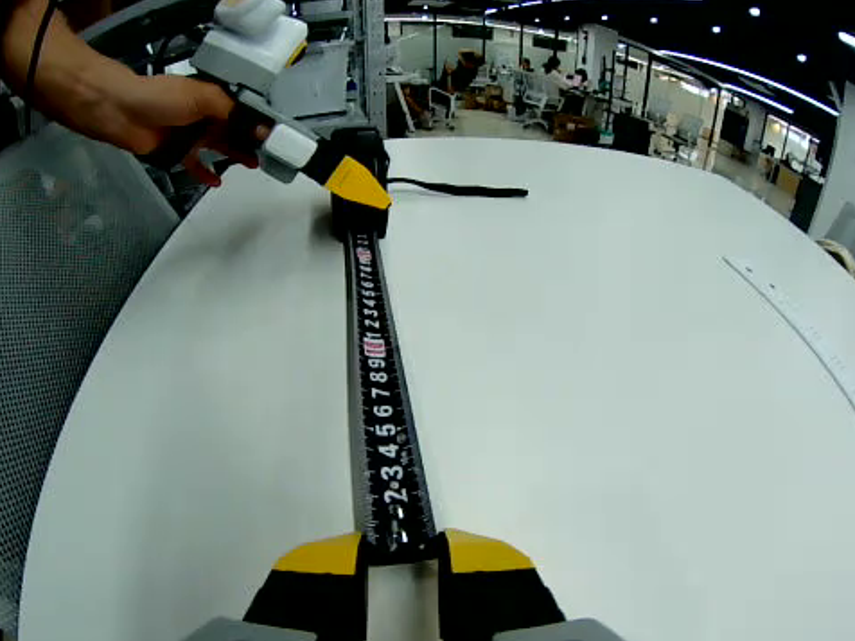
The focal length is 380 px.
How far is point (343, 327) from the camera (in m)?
0.210
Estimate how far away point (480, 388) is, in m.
0.175
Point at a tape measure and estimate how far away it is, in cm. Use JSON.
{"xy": [394, 510], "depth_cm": 12.1}
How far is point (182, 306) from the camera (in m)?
0.234
